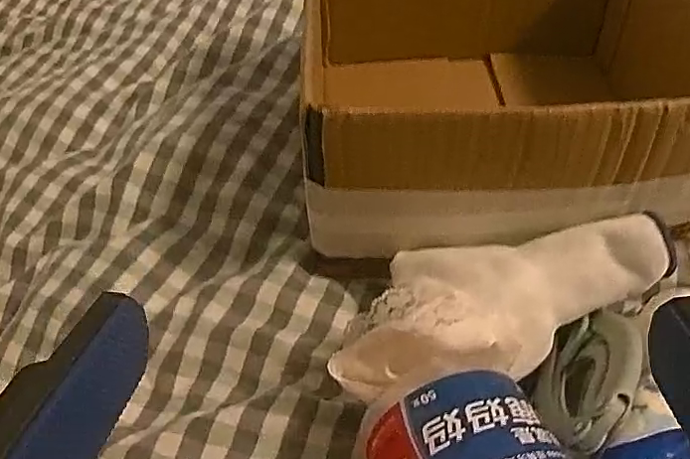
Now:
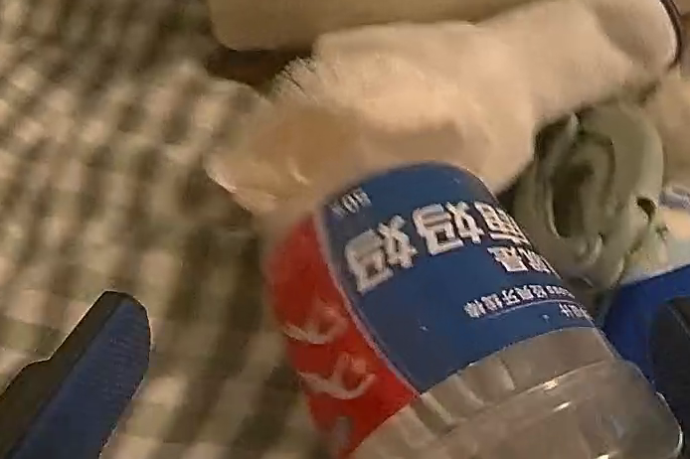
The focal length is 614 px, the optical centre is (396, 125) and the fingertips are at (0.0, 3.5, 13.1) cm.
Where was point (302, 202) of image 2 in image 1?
[393, 394]
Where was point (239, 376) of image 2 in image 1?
out of view
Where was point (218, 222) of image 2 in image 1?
[316, 391]
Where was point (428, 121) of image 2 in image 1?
[479, 343]
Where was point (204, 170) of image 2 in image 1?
[309, 355]
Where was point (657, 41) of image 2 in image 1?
[654, 259]
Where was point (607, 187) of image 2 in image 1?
[601, 381]
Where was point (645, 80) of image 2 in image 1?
[645, 287]
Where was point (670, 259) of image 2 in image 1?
[647, 428]
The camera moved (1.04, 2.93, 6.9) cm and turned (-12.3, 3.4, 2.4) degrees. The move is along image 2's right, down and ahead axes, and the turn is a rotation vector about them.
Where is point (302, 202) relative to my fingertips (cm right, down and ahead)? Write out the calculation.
In image 1: (393, 394)
Lens distortion: large, but it mostly cancels out here
Without the rotation = (393, 394) rotated by (12.3, -3.4, -2.4) degrees = (366, 249)
Shift in x = 366 - 302 = 64 px
Pixels from centre = 366 - 396 = -30 px
Depth = (focal length · move right - pixels from centre · move ahead) / shift = (614 · 1.04 - (-30) · 6.9) / 64 = (638.56 - (-207)) / 64 = 845.56 / 64 = 13.2 cm
Right of the camera = (x - centre x) · depth / focal length = (302 - 396) · 13.2 / 614 = -2.0 cm
Down from the camera = (y - centre y) · depth / focal length = (202 - 125) · 13.2 / 614 = 1.7 cm
From the fingertips = (right, down, depth) - fingertips = (-2.0, 1.7, 13.2) - (0.0, 3.5, 13.1) = (-2.0, -1.8, 0.1) cm
Is that point where the fingertips would close? maybe
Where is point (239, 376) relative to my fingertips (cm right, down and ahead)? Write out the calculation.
In image 1: out of view, so can't triangulate
Estimated depth ≈ 14.5 cm
Right of the camera ≈ -4.1 cm
Down from the camera ≈ 6.5 cm
From the fingertips = (right, down, depth) - fingertips = (-4.1, 6.5, 14.5) - (0.0, 3.5, 13.1) = (-4.1, 3.0, 1.4) cm
Is that point where the fingertips would close? no
